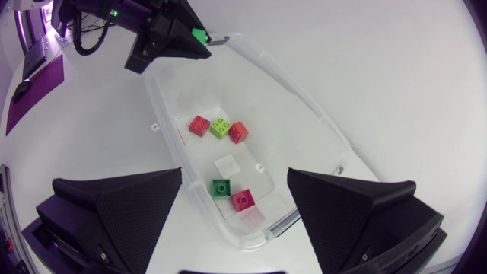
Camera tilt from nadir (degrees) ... 35 degrees
